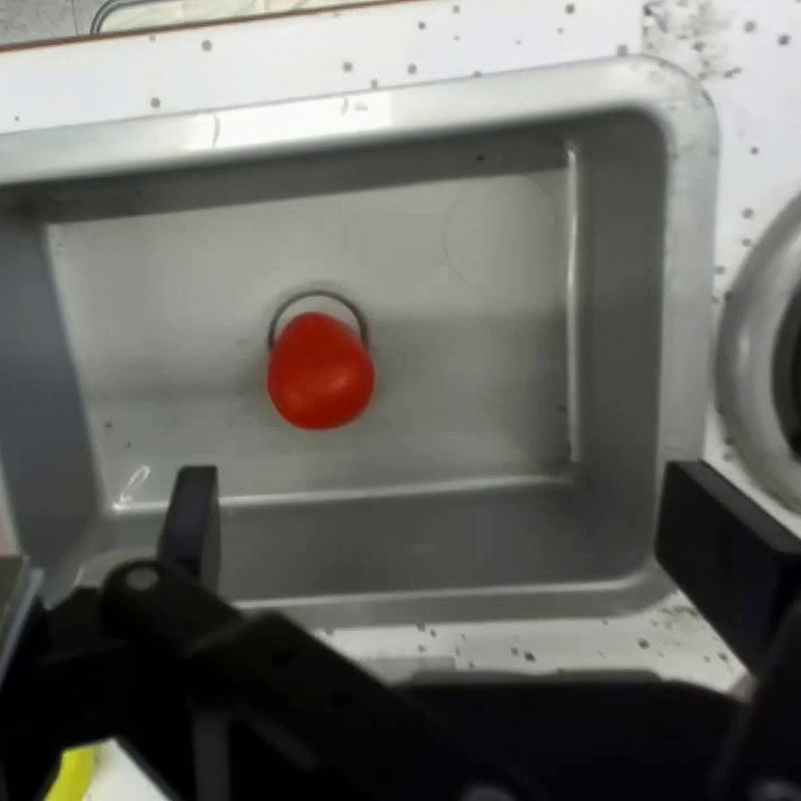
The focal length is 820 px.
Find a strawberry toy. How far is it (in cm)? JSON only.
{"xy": [320, 374], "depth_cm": 30.2}
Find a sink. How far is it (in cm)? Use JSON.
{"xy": [473, 402], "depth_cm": 34.4}
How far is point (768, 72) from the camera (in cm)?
23.3
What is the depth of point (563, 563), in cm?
29.8
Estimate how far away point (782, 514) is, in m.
0.27
